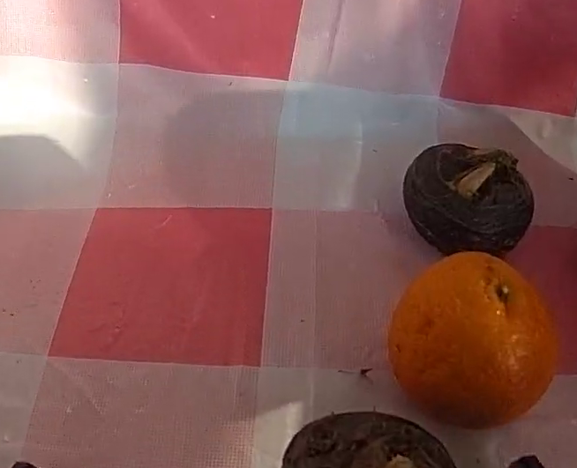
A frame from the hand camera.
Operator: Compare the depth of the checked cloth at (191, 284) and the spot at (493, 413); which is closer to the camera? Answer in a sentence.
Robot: Looking at the checked cloth at (191, 284) and the spot at (493, 413), what sits nearer the lens is the spot at (493, 413).
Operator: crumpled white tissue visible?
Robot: no
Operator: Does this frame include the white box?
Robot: no
